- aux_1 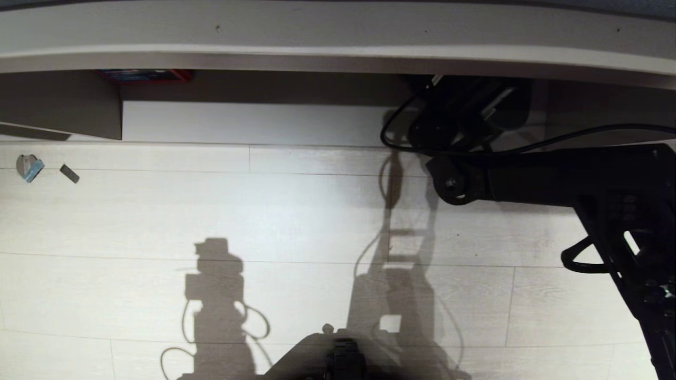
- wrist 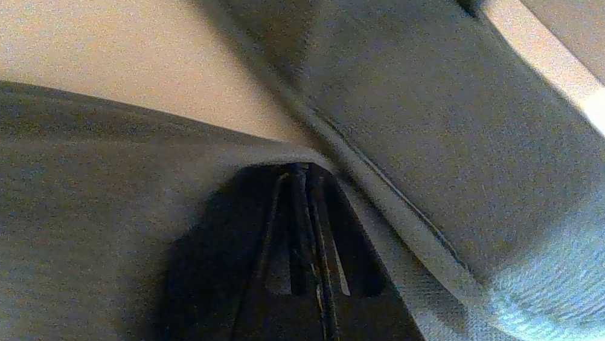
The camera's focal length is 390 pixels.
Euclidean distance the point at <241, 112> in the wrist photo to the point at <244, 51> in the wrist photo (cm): 2.4
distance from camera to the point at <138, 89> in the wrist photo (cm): 14.9
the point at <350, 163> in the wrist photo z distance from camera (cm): 14.2
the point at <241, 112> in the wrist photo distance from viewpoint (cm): 15.4
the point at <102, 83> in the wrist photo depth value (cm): 14.5
